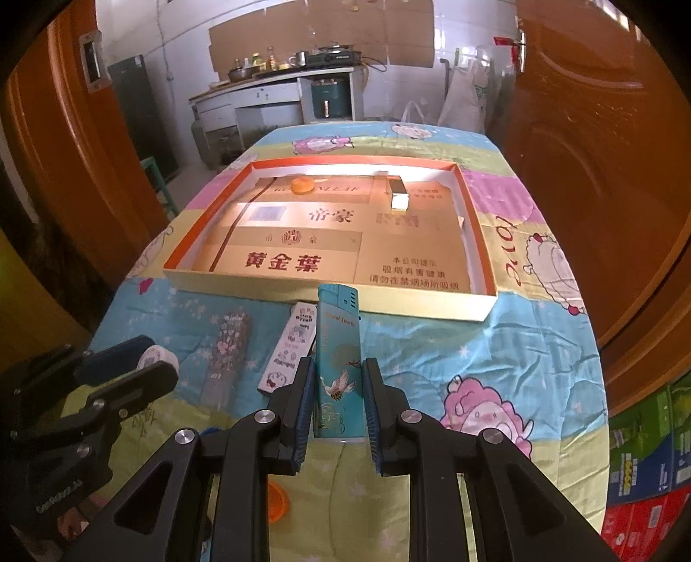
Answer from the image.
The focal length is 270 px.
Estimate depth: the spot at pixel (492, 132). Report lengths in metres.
The camera is 1.145 m from the spot at pixel (492, 132).
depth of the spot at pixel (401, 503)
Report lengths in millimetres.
Around 120 mm.
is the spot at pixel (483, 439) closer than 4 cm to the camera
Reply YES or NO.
NO
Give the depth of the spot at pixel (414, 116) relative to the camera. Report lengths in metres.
Estimated at 1.045 m.
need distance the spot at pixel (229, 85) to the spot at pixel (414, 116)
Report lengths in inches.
I get 49.1 in.
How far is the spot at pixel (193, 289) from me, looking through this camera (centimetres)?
Looks like 23.8 cm.
